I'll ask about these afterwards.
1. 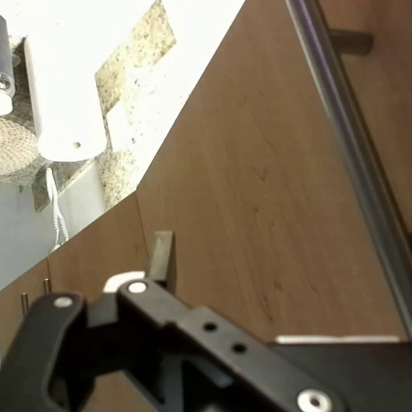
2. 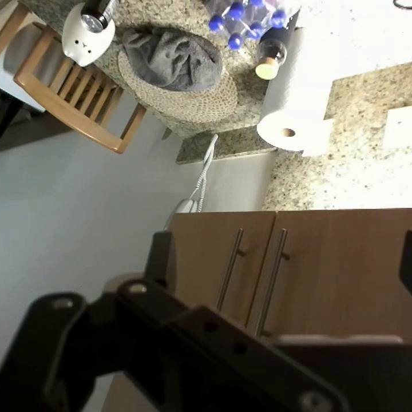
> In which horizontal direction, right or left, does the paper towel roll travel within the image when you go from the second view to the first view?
left
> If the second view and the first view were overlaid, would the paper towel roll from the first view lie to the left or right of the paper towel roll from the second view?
left
